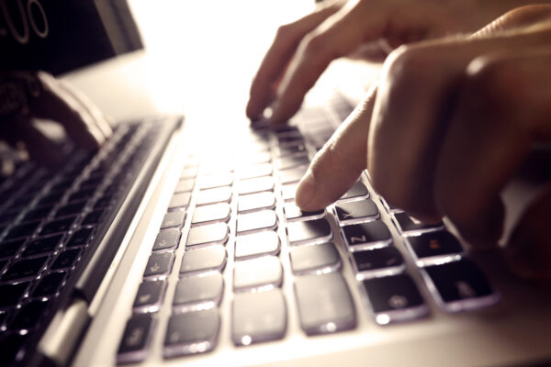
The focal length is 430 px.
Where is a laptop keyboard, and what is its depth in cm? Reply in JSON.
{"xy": [282, 251], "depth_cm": 13.9}
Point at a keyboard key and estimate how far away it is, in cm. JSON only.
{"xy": [460, 286], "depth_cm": 11.1}
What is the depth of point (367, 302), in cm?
11.3
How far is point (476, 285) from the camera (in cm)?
11.0
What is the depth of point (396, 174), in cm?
12.5
